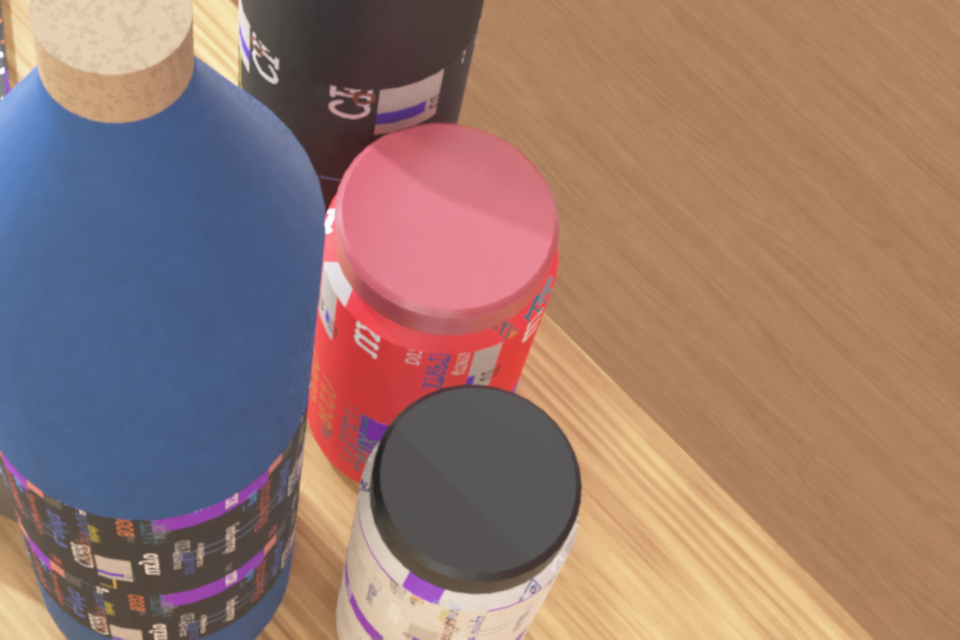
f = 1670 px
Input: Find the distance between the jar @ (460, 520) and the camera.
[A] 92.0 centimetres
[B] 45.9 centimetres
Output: B
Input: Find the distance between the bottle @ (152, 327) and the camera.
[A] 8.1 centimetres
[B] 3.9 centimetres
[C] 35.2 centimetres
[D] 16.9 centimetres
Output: C
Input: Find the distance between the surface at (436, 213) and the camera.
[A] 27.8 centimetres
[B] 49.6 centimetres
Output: B
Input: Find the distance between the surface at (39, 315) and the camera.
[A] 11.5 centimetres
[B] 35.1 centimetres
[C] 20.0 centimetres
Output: B
